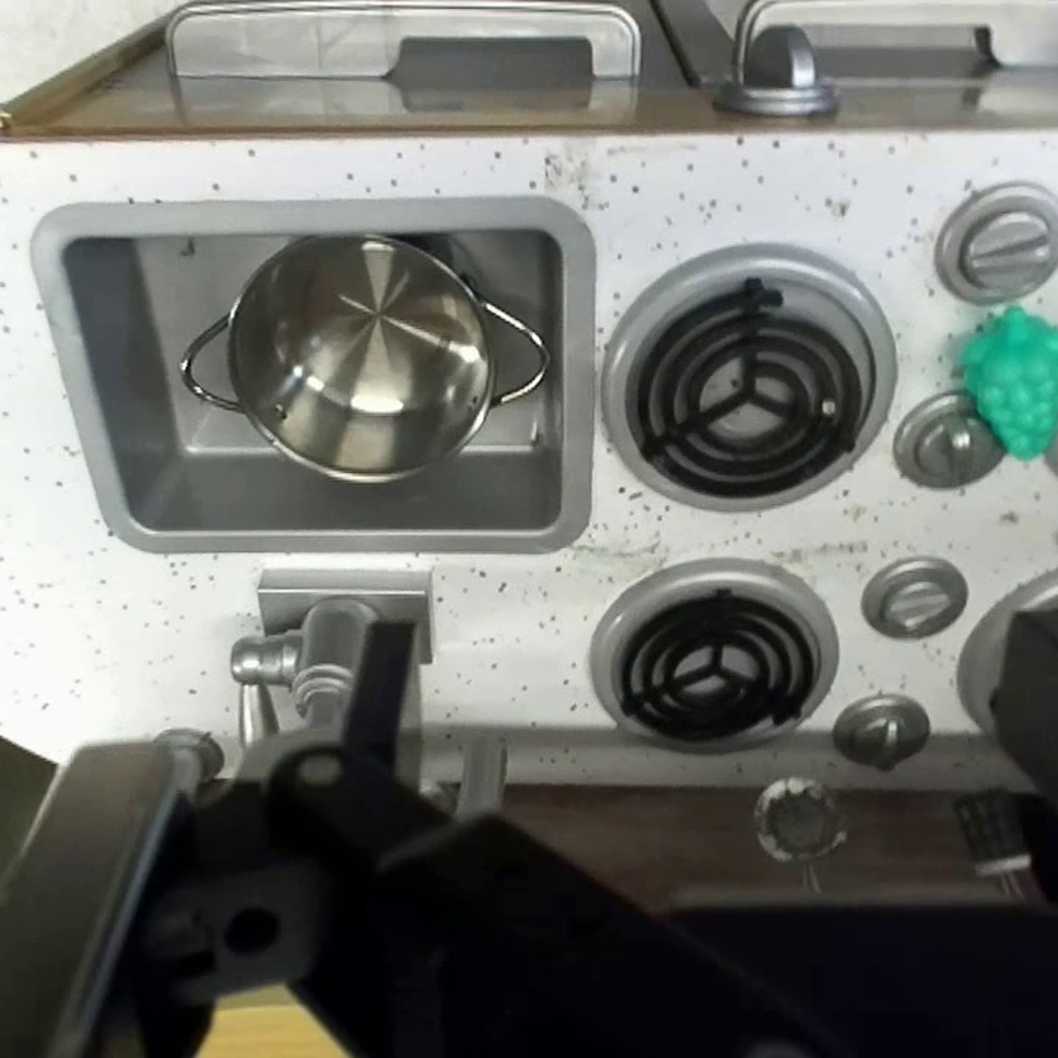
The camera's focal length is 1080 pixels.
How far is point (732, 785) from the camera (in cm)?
65.3
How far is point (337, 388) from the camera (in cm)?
55.5
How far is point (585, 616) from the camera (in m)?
0.587
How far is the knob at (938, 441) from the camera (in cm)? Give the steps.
Real span: about 4.4 cm
Edges: (916, 408), (967, 483)
Span in the image = sqrt((967 - 916)^2 + (483 - 408)^2) = 91 px
Distance = focal length * real span / span in the image = 1080 * 4.4 / 91 = 52.2 cm
